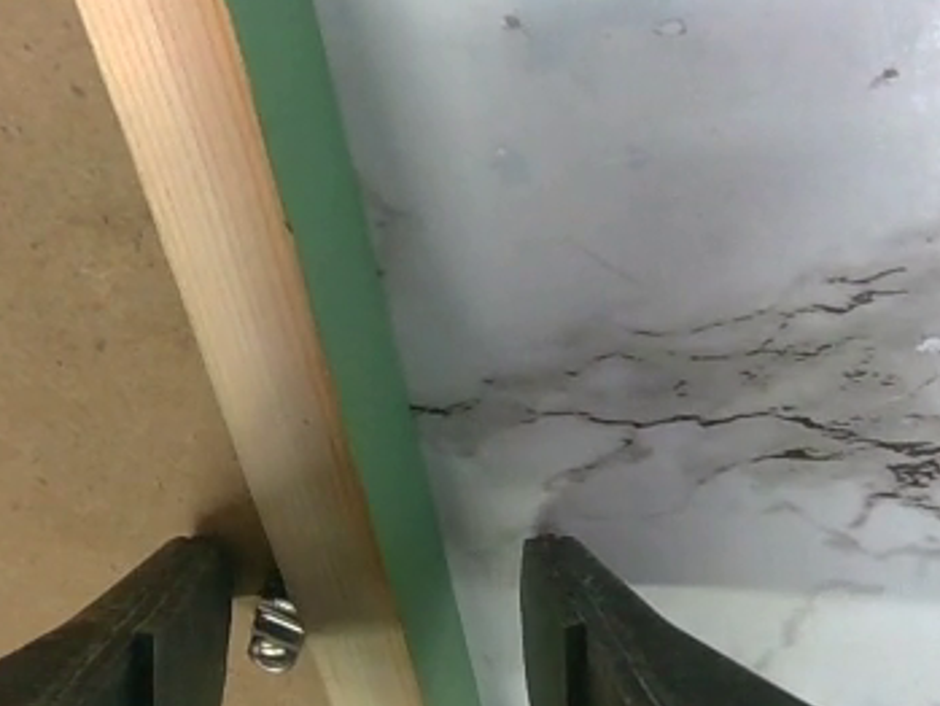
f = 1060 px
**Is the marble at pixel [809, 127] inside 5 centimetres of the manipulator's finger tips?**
No

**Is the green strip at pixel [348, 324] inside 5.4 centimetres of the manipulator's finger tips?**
Yes

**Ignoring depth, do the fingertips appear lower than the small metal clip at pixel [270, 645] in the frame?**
No

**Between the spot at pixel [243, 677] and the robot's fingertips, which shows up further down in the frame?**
The spot at pixel [243, 677]

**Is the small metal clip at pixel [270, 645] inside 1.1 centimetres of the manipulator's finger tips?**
No

